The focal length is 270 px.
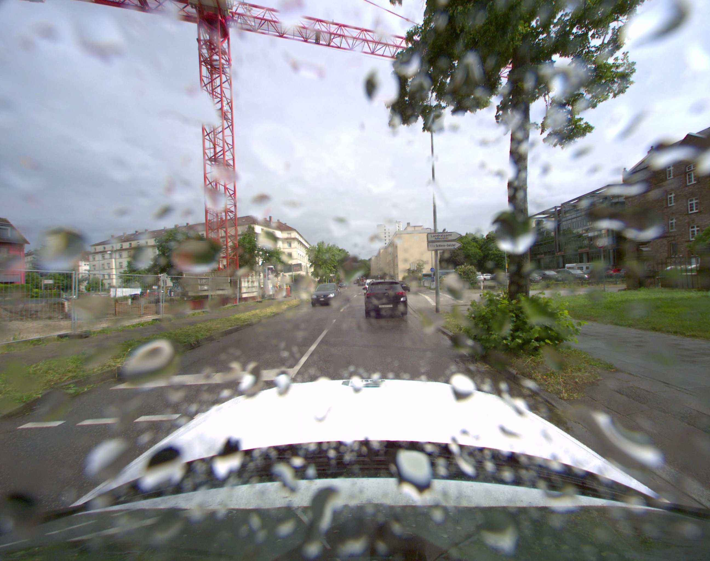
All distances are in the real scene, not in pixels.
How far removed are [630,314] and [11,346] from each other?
16496 mm

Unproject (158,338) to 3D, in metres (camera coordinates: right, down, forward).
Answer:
(-5.59, 1.63, 7.37)

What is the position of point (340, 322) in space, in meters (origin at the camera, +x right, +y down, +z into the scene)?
(-0.72, 1.56, 9.68)

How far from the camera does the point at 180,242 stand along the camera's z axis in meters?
37.0

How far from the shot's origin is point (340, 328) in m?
8.47

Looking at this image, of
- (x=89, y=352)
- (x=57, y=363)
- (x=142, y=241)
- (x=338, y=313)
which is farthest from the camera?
(x=142, y=241)

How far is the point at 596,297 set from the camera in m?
11.5

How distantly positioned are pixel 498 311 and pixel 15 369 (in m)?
8.72

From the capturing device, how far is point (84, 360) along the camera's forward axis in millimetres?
5176

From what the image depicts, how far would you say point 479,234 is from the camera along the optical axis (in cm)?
1067

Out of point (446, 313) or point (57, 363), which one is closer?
point (57, 363)

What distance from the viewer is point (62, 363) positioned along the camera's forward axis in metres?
5.00

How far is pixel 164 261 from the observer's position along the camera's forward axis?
39.2 m

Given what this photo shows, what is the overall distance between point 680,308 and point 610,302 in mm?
2428

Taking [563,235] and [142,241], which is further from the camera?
[142,241]

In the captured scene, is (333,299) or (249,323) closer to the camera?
(249,323)

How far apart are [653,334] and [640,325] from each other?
32.1 inches

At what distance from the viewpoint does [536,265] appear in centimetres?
7235

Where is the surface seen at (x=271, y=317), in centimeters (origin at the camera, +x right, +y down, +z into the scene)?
(-431, 186, 1297)

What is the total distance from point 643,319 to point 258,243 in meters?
35.2

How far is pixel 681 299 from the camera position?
29.2ft

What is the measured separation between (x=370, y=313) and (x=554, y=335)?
21.4ft

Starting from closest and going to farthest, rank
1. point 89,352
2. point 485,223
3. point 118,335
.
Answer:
point 89,352 < point 118,335 < point 485,223
